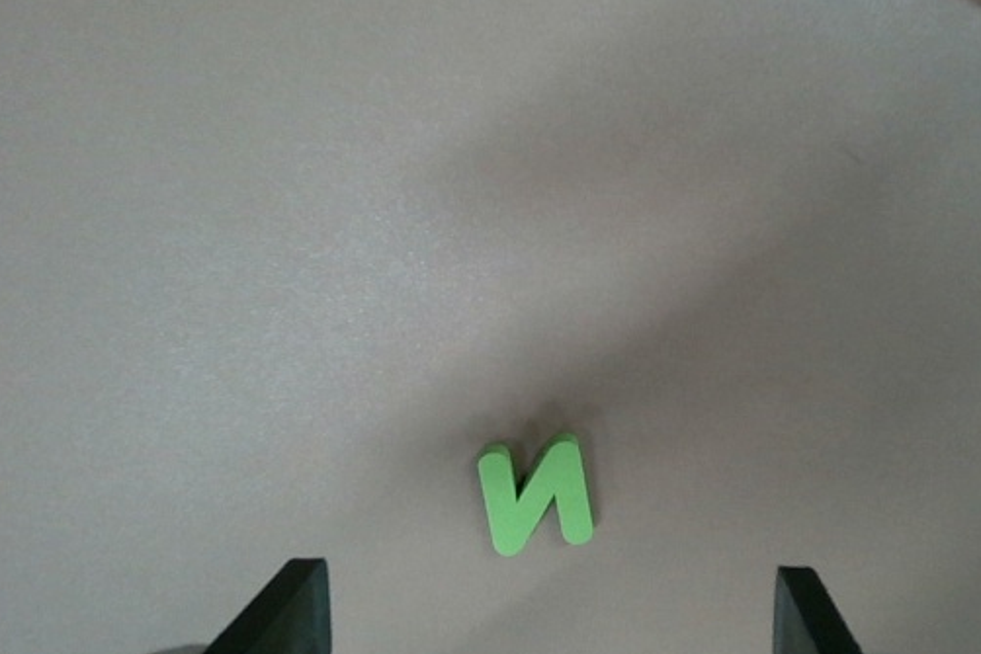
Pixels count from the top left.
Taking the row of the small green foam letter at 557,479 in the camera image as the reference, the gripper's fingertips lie below it.
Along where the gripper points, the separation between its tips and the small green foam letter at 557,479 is 5.6 cm.
